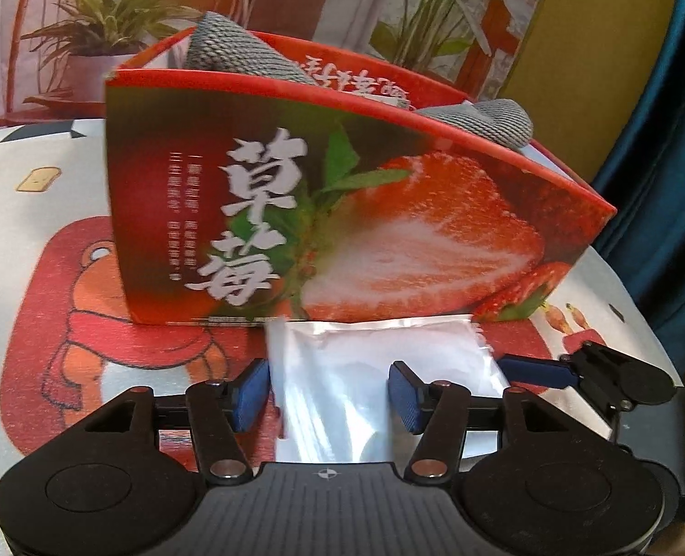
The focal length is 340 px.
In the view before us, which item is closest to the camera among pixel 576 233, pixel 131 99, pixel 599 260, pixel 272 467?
pixel 272 467

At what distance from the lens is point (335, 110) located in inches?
4.15

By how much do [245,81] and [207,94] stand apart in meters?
0.013

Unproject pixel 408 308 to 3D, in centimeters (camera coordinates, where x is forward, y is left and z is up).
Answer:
(20.0, -3.9, -1.8)

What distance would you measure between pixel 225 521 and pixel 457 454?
49 mm

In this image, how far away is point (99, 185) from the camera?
227 millimetres

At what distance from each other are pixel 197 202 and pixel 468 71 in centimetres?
63.1

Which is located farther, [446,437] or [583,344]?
[583,344]

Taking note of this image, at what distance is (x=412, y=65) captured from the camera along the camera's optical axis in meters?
0.510

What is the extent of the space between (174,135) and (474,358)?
19.2 centimetres

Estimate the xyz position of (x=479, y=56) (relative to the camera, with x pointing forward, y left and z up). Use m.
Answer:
(0.513, -0.264, 0.422)

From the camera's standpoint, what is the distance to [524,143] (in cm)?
24.3

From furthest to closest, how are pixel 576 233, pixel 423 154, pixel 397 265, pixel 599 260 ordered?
pixel 599 260, pixel 576 233, pixel 397 265, pixel 423 154

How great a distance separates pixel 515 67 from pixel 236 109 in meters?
0.694

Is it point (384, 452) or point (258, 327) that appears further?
point (258, 327)

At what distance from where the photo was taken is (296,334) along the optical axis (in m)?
0.175

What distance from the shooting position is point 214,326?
0.171 m

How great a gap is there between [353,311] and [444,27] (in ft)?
1.843

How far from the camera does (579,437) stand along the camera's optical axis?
5.9cm

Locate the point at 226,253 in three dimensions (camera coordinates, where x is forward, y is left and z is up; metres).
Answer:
(0.138, 0.048, 0.010)

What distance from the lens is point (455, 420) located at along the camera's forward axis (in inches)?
3.13

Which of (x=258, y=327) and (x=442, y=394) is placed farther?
(x=258, y=327)

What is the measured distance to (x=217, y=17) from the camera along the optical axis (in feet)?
0.435
